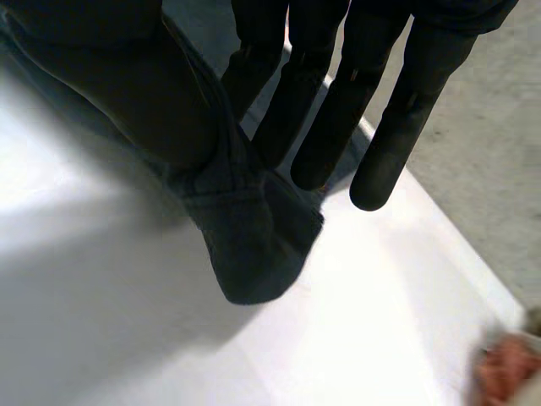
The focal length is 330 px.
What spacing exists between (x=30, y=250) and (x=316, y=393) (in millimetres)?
145

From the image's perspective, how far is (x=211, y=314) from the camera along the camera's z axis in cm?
15.7

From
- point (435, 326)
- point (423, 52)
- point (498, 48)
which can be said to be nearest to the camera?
point (423, 52)

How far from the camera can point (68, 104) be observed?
6.79 inches

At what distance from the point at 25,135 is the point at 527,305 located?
70.3cm

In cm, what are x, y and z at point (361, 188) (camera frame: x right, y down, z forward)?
(3.5, -0.4, 12.4)

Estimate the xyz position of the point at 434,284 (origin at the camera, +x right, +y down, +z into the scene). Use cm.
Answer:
(17.5, 8.9, 34.9)

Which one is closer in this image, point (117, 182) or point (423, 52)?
point (423, 52)

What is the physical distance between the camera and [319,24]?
0.393 feet

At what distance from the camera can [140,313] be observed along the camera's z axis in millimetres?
136

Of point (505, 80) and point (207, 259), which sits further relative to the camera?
point (505, 80)

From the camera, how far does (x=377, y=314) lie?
24.5 centimetres

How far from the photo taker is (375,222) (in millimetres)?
347

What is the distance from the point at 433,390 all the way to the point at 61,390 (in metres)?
0.23

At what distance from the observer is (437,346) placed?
0.899 ft

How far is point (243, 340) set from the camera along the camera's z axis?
159mm

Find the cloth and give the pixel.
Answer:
(248,236)

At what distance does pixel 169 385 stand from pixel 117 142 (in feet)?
0.41
